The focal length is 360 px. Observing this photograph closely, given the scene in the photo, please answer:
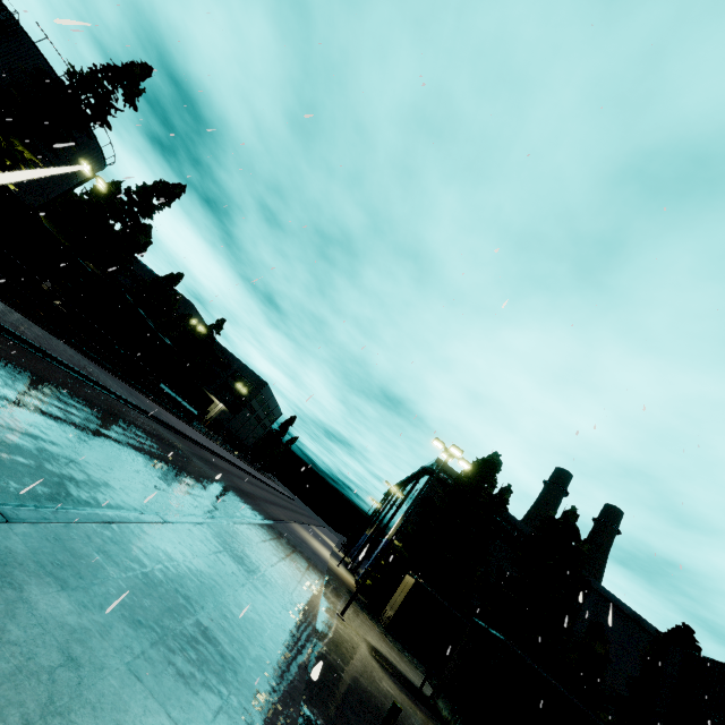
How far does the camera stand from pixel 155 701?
4.27 metres

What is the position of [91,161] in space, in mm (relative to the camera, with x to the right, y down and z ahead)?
(-25587, -18963, 34188)

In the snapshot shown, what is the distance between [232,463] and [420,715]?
1536 inches

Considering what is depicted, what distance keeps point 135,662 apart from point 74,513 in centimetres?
312

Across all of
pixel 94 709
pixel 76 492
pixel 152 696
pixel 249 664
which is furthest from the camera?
pixel 76 492

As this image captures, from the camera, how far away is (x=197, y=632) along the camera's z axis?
245 inches

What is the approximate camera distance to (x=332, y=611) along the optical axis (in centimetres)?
1712

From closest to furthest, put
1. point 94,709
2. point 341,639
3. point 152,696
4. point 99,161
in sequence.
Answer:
point 94,709 < point 152,696 < point 341,639 < point 99,161

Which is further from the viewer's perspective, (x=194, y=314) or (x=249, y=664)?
(x=194, y=314)

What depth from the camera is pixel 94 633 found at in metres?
4.45

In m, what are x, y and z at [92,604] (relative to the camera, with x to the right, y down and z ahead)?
(-3.62, 3.24, 4.86)

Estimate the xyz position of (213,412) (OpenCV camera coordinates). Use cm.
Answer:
(-2848, 964, 6931)

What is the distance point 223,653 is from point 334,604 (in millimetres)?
14643

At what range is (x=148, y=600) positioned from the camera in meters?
5.93

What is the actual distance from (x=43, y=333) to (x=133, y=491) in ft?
52.3

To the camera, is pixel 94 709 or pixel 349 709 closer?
pixel 94 709

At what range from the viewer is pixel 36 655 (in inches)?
143

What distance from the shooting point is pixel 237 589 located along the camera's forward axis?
942 centimetres

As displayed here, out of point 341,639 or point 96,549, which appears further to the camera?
point 341,639

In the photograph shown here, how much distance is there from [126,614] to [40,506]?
8.78 ft

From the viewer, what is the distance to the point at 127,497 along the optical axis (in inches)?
390

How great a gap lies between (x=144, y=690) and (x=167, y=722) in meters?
0.44

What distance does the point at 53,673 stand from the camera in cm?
360
